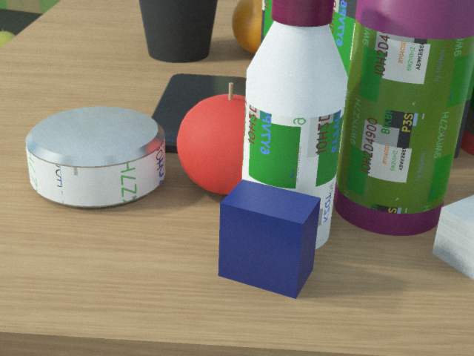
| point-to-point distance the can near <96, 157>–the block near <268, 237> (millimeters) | 120 |
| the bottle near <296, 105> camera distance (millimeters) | 314 |
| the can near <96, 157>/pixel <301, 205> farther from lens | can near <96, 157> |
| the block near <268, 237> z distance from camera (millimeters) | 312 |
